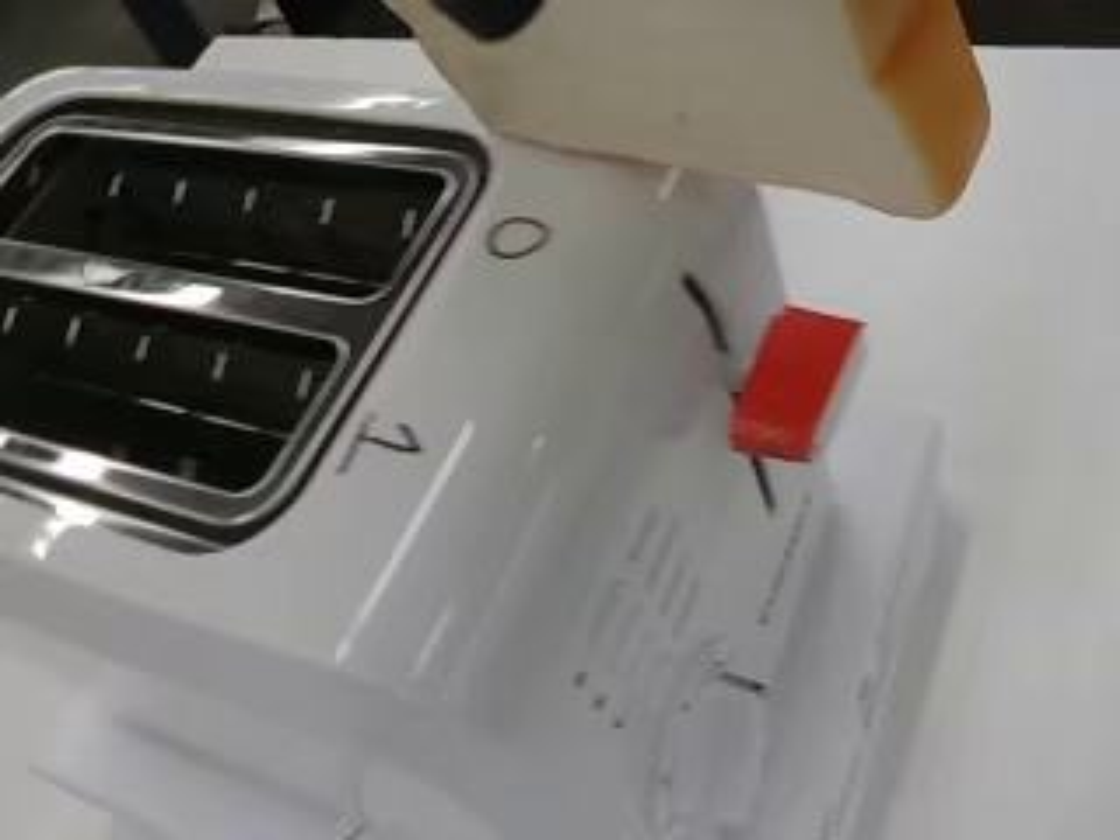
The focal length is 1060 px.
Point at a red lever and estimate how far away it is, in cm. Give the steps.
Position in the image: (796, 379)
Opposite edges: (761, 457), (823, 316)
Span in pixels = √((823 − 761)² + (457 − 316)²) = 154 px
Real span ≈ 3.5 cm
Distance = focal length × real span / span in pixels = 1060 × 3.5 / 154 = 24.1 cm
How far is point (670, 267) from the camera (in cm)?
22.0
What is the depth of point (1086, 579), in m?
0.380
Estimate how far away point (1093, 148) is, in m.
0.476
